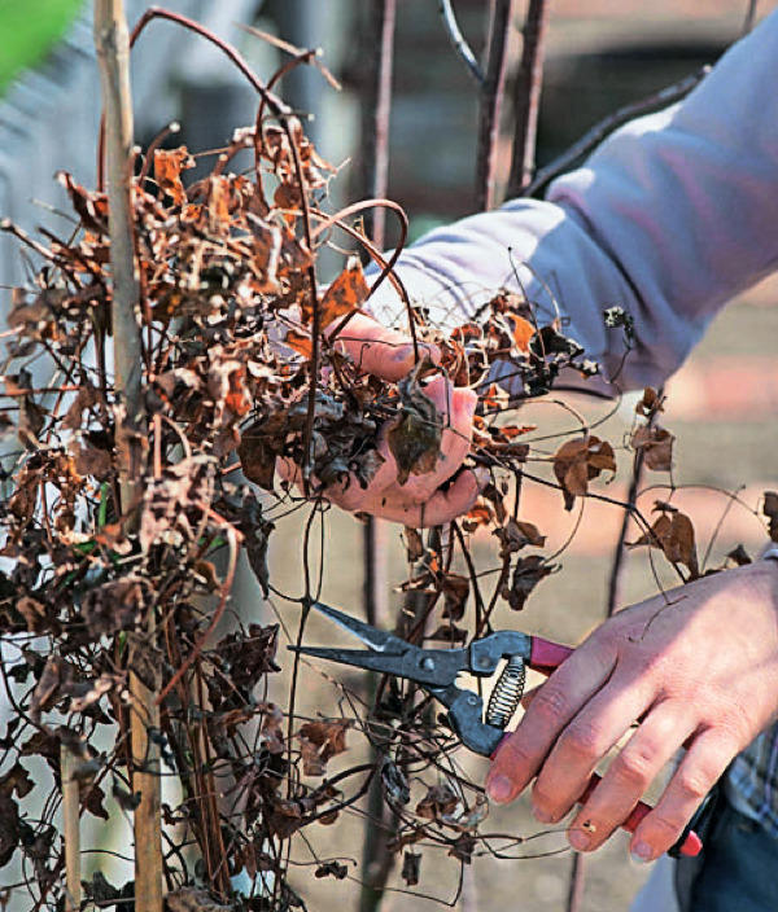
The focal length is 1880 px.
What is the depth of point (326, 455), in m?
0.750
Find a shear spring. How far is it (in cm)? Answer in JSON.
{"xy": [506, 693], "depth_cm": 82.2}
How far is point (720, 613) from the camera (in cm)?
84.5
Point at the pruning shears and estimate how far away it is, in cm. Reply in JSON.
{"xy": [468, 702], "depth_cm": 82.9}
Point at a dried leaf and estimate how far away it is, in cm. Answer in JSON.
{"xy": [415, 429], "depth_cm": 71.1}
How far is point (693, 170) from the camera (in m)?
1.126
